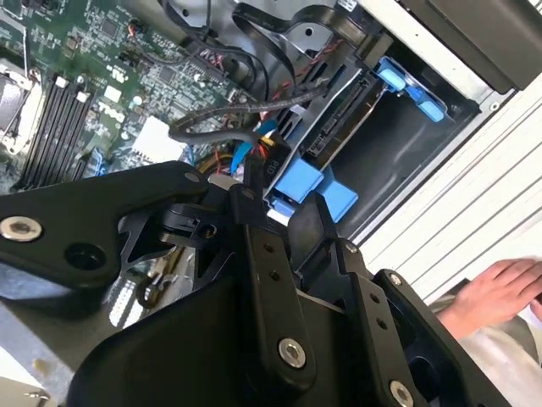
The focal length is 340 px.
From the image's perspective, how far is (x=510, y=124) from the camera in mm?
353

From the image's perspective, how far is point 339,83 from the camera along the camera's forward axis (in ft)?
0.676

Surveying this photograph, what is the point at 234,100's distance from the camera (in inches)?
12.91

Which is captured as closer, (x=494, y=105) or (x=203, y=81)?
(x=494, y=105)

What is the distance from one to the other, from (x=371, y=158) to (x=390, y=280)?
0.172 meters

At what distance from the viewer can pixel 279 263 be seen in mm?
89

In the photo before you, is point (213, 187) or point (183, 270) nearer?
point (213, 187)

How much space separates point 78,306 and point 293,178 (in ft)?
0.551

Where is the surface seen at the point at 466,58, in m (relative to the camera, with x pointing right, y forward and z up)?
(0.100, 0.169, 0.073)

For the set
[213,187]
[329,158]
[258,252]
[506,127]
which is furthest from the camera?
[506,127]

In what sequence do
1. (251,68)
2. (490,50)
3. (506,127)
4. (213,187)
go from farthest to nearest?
(506,127), (251,68), (490,50), (213,187)

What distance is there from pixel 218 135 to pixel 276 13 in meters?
0.113

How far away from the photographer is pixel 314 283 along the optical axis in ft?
0.397

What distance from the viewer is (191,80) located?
319mm

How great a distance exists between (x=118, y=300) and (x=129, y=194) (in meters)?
0.383

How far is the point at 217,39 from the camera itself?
1.001ft

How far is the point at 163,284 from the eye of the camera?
15.44 inches

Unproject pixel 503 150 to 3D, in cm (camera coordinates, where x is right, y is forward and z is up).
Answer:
(26.0, 36.9, 5.7)

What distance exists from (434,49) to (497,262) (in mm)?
586

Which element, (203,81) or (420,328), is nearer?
(420,328)

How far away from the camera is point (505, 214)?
16.43 inches

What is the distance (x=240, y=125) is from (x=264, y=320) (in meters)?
0.287

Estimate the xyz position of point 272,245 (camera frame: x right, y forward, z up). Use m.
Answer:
(0.001, 0.094, -0.012)
